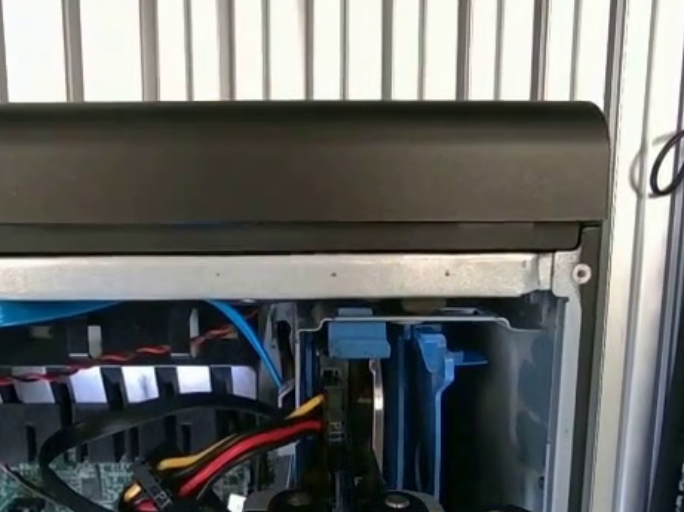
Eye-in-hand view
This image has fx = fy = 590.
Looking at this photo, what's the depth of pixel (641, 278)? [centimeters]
34.0 centimeters
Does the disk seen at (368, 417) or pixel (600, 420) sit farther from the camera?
Pixel (600, 420)
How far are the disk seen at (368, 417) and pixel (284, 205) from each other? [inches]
2.7 inches
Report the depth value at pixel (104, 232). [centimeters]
13.9 centimeters
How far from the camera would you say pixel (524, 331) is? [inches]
7.2 inches
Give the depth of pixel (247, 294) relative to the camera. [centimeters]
14.4 centimeters
